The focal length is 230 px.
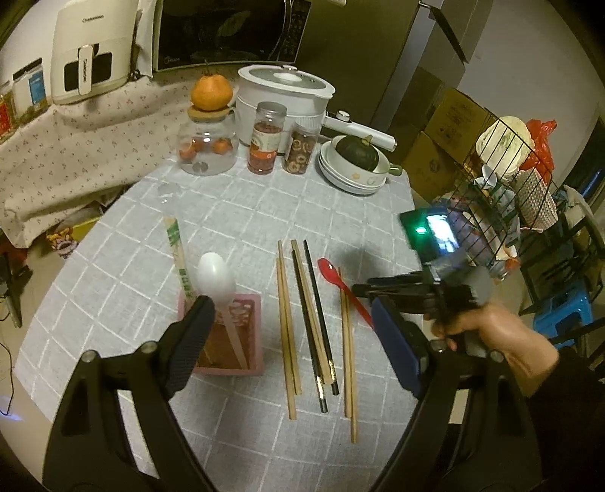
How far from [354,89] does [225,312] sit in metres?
0.823

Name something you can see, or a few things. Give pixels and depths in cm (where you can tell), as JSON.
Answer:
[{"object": "glass jar", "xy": [208, 148]}, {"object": "white spoon", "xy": [213, 278], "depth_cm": 18.7}, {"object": "pink perforated utensil holder", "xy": [249, 336]}, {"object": "wire rack", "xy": [507, 177]}, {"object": "red spoon", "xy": [342, 287], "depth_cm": 35.8}, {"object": "white pot", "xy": [284, 98], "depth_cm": 41.5}]

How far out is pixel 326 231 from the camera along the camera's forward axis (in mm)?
428

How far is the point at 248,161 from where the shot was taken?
47.9 cm

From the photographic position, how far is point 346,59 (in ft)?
2.090

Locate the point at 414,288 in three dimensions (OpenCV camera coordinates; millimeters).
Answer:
(127, 52, 214)

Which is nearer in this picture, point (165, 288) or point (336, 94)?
point (165, 288)

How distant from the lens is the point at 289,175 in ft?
1.660

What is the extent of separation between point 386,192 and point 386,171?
0.087 m

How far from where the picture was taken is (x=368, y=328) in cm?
32.8

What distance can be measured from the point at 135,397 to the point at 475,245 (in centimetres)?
66.9

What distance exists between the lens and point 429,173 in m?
1.034

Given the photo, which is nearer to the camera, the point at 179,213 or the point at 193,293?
the point at 193,293

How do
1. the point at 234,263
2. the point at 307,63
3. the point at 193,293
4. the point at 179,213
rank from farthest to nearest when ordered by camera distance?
the point at 307,63 > the point at 179,213 > the point at 234,263 > the point at 193,293

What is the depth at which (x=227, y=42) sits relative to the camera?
16.69 inches

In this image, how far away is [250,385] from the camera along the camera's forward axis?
0.242 metres

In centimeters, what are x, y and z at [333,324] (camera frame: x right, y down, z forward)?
(6.0, 12.5, 32.1)

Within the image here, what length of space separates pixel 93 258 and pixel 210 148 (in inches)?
11.71
